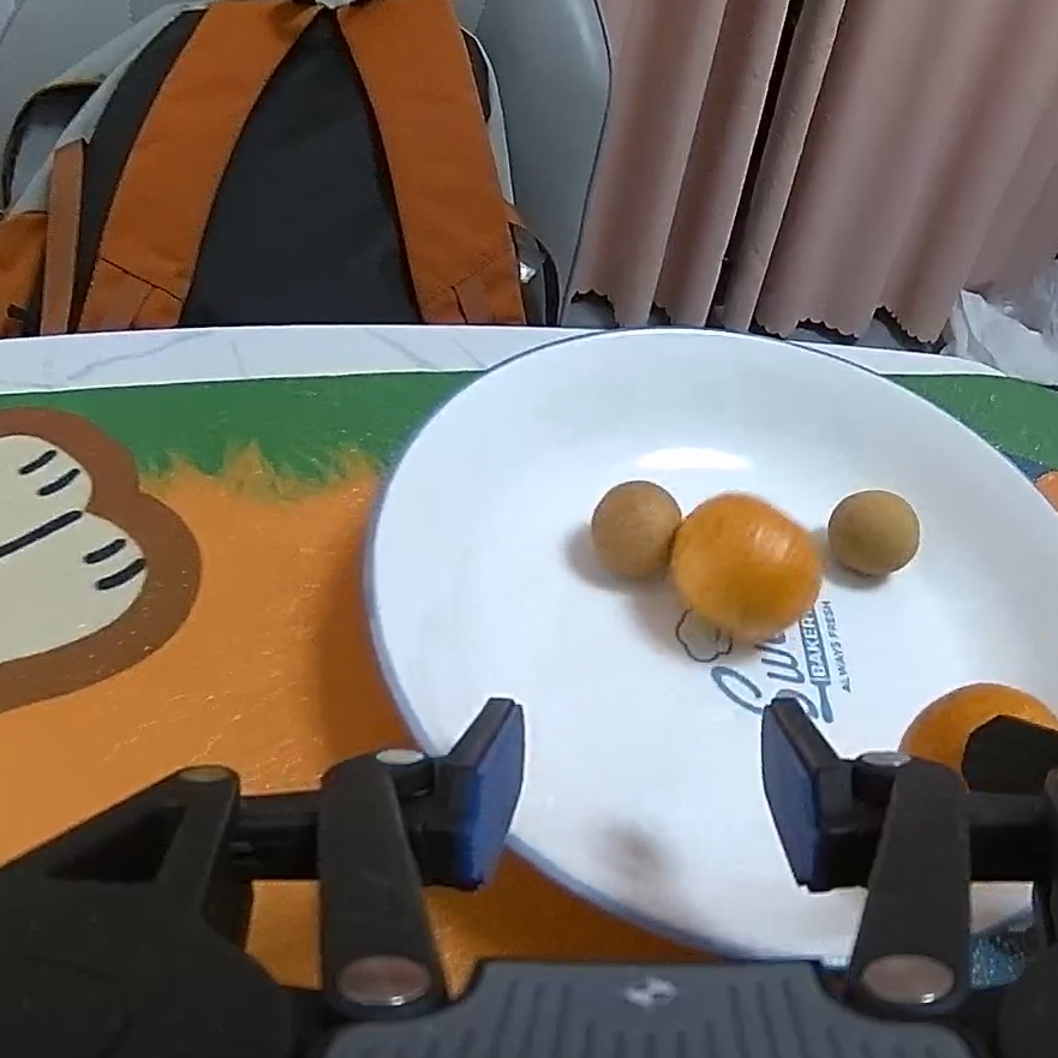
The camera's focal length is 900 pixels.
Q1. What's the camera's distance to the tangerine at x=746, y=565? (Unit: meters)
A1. approximately 0.217 meters

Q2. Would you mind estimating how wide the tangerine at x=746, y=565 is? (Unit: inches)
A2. approximately 1.5 inches

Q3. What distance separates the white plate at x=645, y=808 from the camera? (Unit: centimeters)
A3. approximately 19.7 centimeters

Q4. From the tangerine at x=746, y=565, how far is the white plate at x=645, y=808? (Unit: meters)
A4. approximately 0.063 meters

